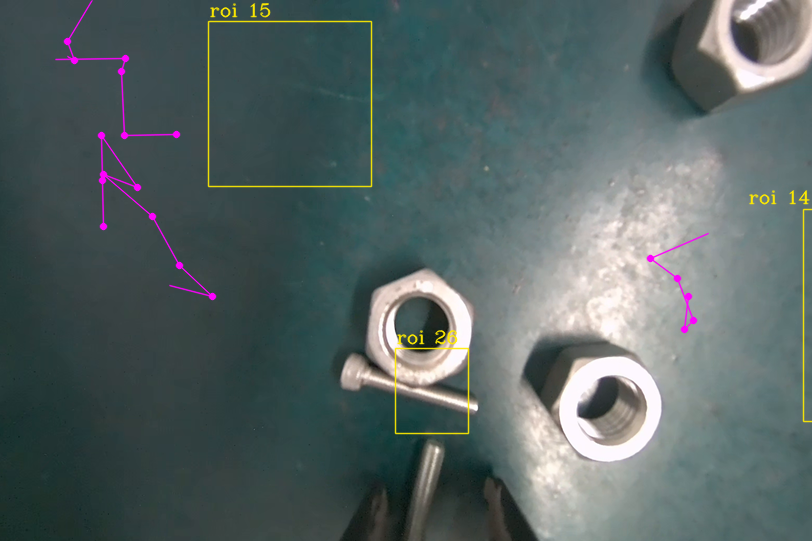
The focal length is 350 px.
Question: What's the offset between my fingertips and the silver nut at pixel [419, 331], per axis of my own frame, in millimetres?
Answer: That's 4 millimetres left, 42 millimetres up and 16 millimetres forward.

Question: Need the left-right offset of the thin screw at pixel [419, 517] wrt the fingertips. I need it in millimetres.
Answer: Something like 4 millimetres left.

